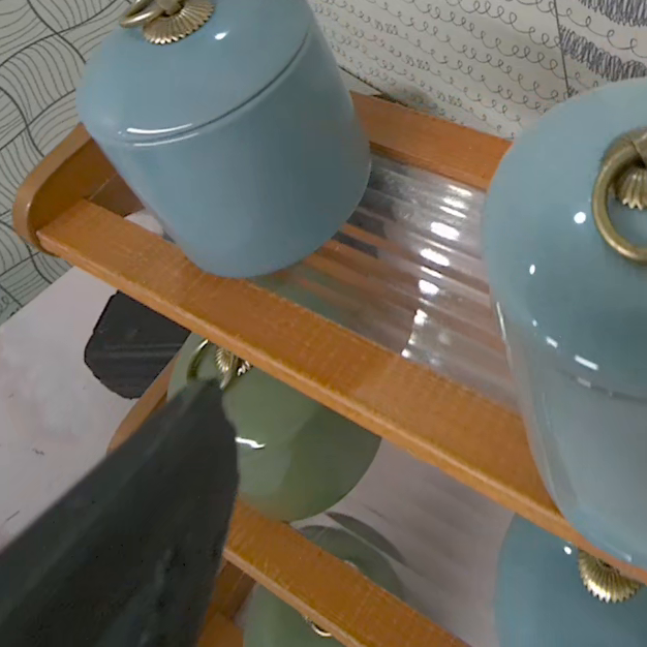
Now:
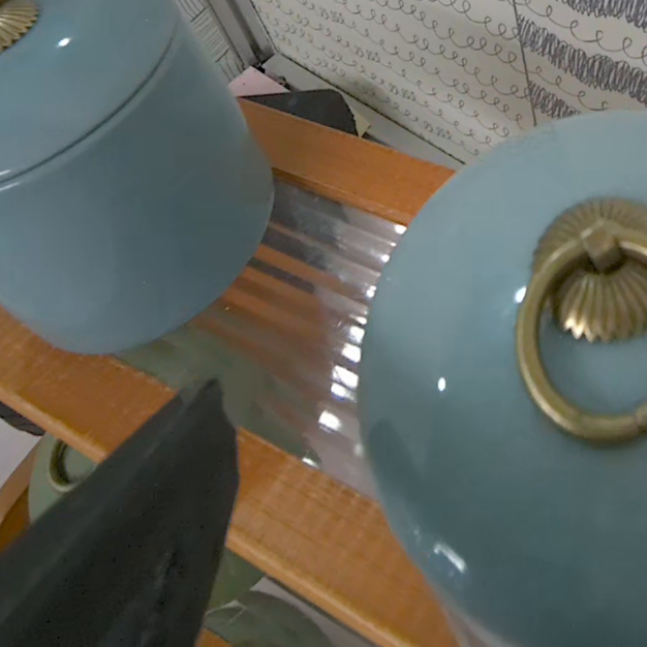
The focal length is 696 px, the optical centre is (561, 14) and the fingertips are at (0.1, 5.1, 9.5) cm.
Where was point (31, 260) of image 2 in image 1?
[201, 196]
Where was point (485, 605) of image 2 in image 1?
[575, 353]
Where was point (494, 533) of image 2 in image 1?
[580, 314]
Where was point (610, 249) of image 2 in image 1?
out of view
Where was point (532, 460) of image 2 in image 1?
[603, 273]
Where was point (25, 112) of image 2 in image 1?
[203, 80]
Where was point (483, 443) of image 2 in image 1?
[571, 265]
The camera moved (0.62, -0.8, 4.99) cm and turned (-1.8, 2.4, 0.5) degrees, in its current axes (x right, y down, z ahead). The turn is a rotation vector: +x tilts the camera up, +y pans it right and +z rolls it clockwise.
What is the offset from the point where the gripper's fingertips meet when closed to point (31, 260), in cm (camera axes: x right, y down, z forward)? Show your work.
In image 1: (201, 196)
Lens distortion: small
With the camera's turn undone = (201, 196) rotated by (1.8, -2.4, -0.5) degrees = (168, 180)
Parallax in x = 168 - 31 = 137 px
Pixels from centre = 168 - 561 = -393 px
Depth = (focal length × move right - pixels from centre × move ahead) / parallax = (696 × 0.62 - (-393) × 4.99) / 137 = (431.52 - (-1961.07)) / 137 = 2392.59 / 137 = 17.5 cm
Right of the camera ≈ -13.4 cm
Down from the camera ≈ 5.8 cm
Offset = (right, down, depth) - fingertips = (-13.4, 5.8, 17.5) - (0.1, 5.1, 9.5) = (-13.5, 0.7, 8.0) cm
Would closing now pinch that exact spot? no
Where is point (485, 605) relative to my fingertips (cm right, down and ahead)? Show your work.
In image 1: (575, 353)
Lens distortion: small
With the camera's turn undone = (575, 353) rotated by (1.8, -2.4, -0.5) degrees = (549, 326)
Parallax in y = 326 - 605 = -279 px
Pixels from centre = 326 - 14 = 312 px
Depth = (focal length × move down - pixels from centre × move ahead) / parallax = (696 × (-0.8) - 312 × 4.99) / (-279) = (-556.8 - 1556.88) / (-279) = -2113.68 / (-279) = 7.6 cm
Right of the camera ≈ -0.8 cm
Down from the camera ≈ 6.0 cm
Offset = (right, down, depth) - fingertips = (-0.8, 6.0, 7.6) - (0.1, 5.1, 9.5) = (-0.9, 0.9, -1.9) cm
Would closing now pinch that exact spot? yes
